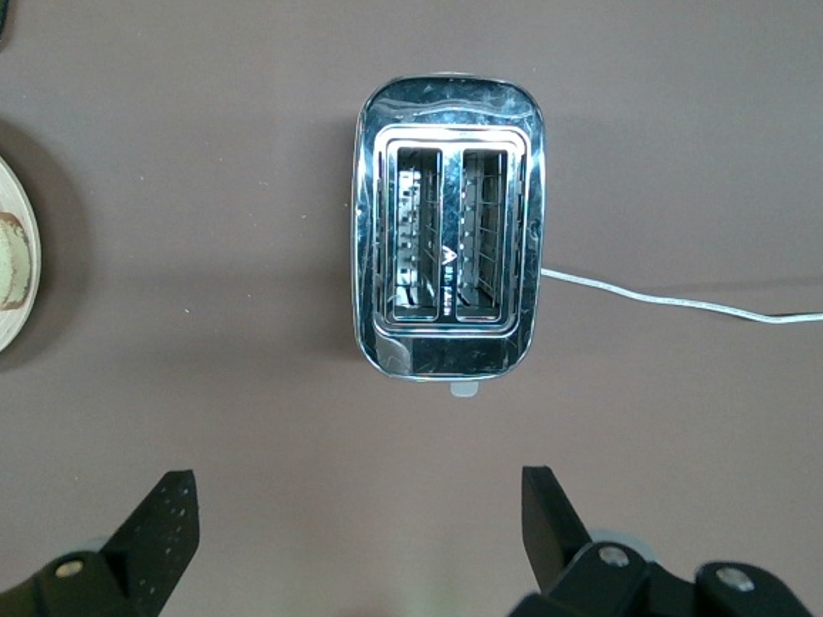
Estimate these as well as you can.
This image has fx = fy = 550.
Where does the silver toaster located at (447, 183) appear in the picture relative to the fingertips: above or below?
Above
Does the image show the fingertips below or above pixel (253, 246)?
Below
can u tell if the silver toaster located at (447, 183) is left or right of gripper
Right
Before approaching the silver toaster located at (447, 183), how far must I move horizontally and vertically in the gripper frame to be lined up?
Right: 0.054 metres and up: 0.102 metres
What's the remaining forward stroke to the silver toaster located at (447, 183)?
Around 0.288 metres
